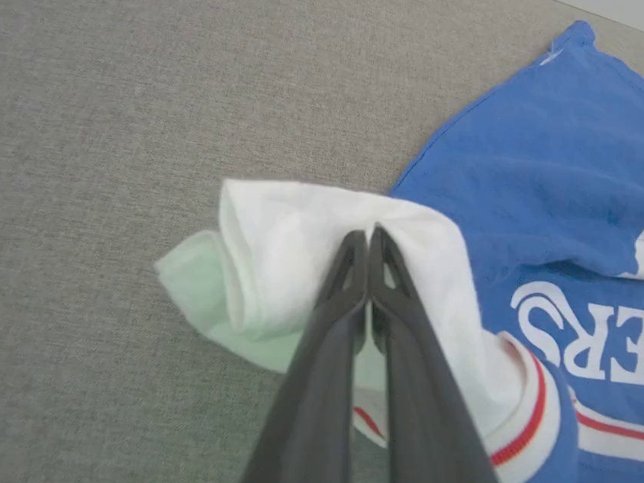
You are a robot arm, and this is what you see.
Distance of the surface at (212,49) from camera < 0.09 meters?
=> Nope
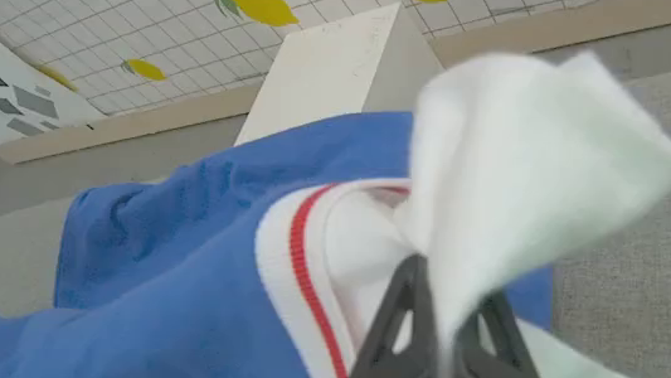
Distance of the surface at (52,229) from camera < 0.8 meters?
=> Yep
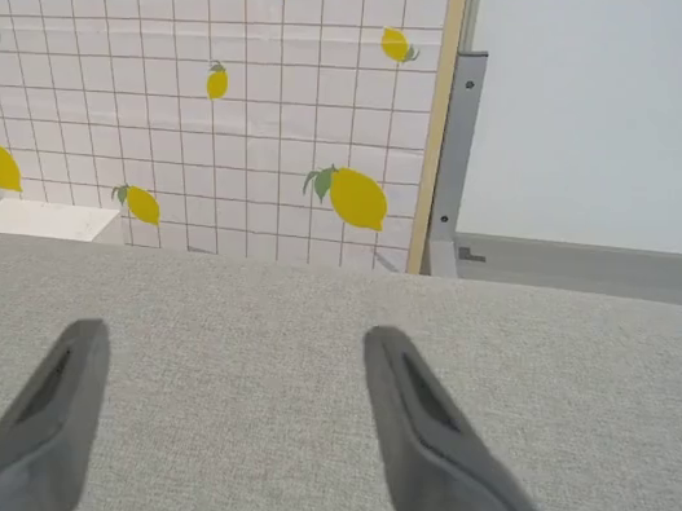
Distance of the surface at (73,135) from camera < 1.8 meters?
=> Yep
